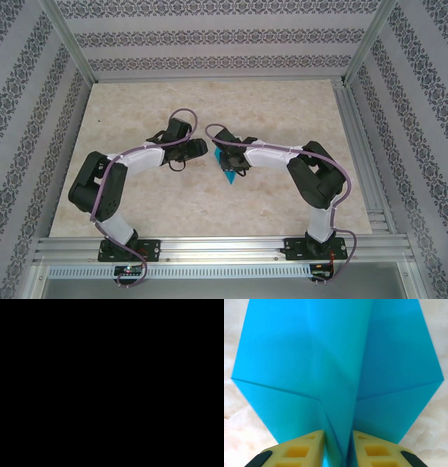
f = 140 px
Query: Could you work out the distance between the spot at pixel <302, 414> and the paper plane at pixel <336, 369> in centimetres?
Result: approx. 3.8 cm
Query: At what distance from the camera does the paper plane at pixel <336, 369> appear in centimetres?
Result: approx. 8.9 cm
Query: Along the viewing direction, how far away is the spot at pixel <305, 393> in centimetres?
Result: approx. 9.5 cm
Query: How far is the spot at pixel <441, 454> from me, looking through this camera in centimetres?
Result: approx. 9.4 cm
